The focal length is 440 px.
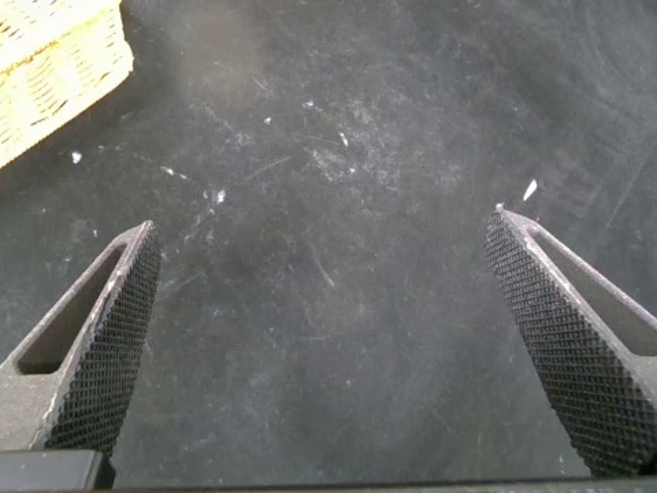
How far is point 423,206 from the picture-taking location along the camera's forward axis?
318 mm

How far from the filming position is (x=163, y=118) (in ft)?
0.929

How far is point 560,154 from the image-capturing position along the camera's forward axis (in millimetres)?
373

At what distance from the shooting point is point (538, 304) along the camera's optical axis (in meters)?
0.103

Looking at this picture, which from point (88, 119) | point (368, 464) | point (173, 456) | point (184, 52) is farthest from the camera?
point (184, 52)

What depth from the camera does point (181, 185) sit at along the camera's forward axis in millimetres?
270

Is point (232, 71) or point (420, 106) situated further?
point (420, 106)

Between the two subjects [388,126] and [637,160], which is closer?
[388,126]

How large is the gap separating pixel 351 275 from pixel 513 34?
11.28 inches

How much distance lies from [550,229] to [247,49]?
0.859 feet

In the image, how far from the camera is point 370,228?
29.9cm

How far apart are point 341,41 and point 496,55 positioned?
5.55 inches

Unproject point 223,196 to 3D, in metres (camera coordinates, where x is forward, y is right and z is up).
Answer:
(0.276, -0.067, 0.032)

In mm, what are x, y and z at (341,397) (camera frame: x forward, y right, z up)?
(255, 7, -86)

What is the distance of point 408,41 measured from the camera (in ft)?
1.217

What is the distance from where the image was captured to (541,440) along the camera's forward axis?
0.923 ft

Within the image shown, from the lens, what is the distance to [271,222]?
28.0 cm

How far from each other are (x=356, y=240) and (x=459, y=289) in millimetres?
76

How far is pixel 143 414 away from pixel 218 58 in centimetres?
24.2

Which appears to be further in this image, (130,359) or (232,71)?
(232,71)

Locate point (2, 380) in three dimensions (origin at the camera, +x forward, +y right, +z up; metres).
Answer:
(0.070, -0.056, -0.023)

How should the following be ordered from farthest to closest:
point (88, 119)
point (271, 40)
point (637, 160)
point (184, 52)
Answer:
point (637, 160)
point (271, 40)
point (184, 52)
point (88, 119)

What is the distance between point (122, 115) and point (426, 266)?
223 millimetres
